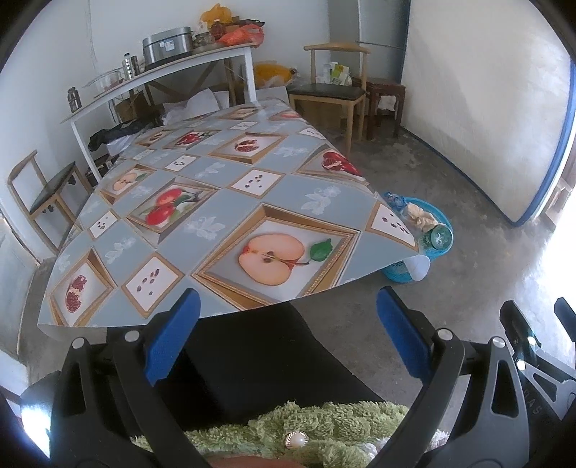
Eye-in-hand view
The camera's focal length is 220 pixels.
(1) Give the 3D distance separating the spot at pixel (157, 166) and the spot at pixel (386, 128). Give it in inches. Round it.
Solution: 72
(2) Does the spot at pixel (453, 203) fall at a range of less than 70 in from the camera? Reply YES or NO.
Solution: YES
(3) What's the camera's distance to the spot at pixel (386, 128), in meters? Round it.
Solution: 1.65
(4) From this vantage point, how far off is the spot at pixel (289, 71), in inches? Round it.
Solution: 70
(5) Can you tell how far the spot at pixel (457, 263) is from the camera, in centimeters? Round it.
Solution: 71
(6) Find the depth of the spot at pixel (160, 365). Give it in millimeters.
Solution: 63
